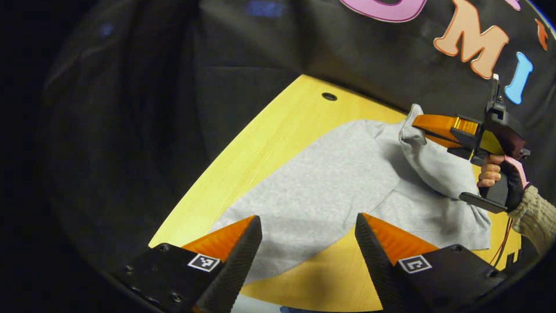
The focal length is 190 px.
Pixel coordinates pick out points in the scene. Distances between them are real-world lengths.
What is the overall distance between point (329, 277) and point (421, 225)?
0.211 m

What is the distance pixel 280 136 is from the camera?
0.386 metres

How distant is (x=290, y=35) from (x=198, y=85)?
377mm

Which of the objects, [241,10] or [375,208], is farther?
[241,10]

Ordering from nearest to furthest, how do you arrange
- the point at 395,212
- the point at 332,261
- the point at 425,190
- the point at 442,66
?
the point at 332,261 → the point at 395,212 → the point at 425,190 → the point at 442,66

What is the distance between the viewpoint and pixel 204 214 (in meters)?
0.242

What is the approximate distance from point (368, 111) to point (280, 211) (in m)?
0.472

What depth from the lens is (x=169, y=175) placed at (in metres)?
0.586

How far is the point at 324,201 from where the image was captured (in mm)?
284

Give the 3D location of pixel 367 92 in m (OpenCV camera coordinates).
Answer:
(0.326, -0.270, 0.597)

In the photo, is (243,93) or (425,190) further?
(243,93)

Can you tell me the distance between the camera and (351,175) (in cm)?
32.9

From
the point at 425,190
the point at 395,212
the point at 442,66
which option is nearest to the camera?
the point at 395,212

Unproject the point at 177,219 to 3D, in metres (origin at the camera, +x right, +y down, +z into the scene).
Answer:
(-0.147, 0.103, 0.226)

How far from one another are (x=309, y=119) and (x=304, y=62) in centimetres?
33.1

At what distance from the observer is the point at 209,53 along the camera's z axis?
50.6cm

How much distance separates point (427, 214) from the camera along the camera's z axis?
26.7 centimetres

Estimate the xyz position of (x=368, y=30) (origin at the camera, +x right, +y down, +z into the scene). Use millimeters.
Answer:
(268, -454, 410)

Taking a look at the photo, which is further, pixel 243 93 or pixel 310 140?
pixel 243 93

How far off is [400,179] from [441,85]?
483 mm

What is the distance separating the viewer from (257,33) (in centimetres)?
49.5

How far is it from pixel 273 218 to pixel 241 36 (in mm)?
607

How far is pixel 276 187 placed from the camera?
0.955 feet
